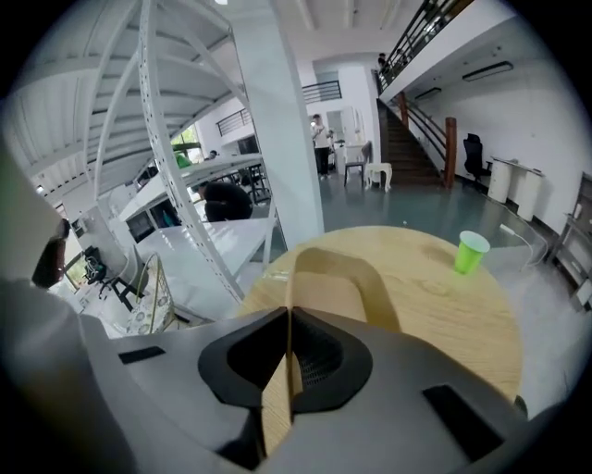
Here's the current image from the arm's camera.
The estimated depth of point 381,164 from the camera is 1.804 m.
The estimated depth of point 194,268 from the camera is 0.656 m.
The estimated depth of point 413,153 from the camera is 2.105 m.
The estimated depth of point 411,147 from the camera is 2.141 m.
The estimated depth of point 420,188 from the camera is 1.788 m.
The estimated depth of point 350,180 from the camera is 2.784 m.
